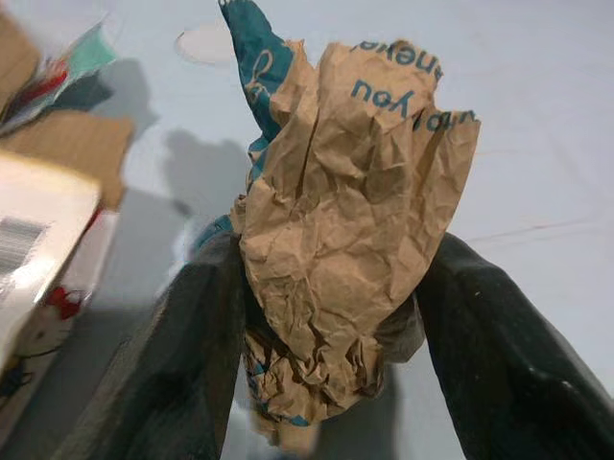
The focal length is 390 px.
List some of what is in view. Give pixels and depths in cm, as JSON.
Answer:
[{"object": "crumpled paper", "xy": [350, 201], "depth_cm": 7.8}]

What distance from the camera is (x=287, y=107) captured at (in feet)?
0.277

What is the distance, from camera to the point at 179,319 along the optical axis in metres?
0.064

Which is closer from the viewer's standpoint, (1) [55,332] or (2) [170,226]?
(1) [55,332]

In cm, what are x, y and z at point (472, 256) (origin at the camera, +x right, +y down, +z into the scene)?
(3.6, 0.7, 8.5)

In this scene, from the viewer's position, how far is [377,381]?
3.52 inches

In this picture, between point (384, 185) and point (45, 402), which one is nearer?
point (384, 185)

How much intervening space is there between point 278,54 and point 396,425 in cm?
9.3

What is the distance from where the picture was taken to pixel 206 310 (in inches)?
2.65

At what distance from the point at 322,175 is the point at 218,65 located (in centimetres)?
15.4

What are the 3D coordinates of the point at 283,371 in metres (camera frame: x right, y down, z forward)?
(-0.005, 0.033, 0.090)

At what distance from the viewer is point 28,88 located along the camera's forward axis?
0.141 metres

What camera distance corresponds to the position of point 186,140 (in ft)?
0.540

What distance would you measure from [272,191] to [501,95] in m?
0.184

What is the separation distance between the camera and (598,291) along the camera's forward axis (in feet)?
0.443

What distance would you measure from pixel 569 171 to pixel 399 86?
146mm

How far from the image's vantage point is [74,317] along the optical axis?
11.1cm

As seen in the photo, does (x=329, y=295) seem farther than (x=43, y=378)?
No
